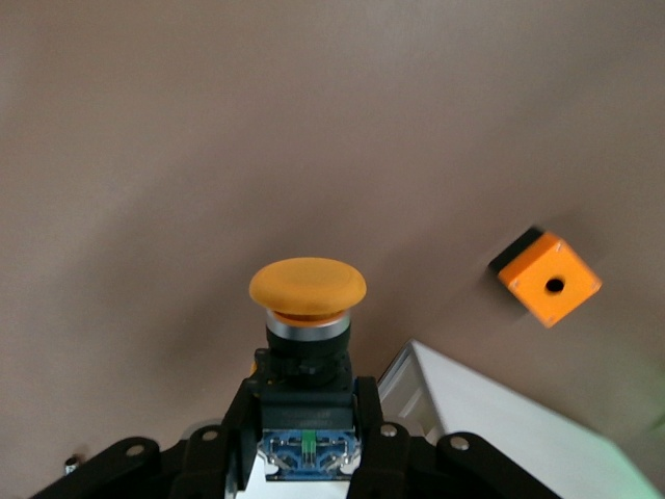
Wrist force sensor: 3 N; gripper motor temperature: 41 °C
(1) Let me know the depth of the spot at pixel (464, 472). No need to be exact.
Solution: approx. 10 centimetres
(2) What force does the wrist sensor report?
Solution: The wrist force sensor reports 3 N.
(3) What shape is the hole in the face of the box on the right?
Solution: Round
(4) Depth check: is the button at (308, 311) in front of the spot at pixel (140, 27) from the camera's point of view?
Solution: yes
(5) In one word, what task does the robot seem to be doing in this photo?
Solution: Assembly
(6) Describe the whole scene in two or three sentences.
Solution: Black gripper fingers reach in from the bottom of the view, around a push button with a yellow-orange cap and a dark body. To the right, an orange and black box with a hole in its face rests on a plain brownish surface. A white object is partly visible at the lower right.
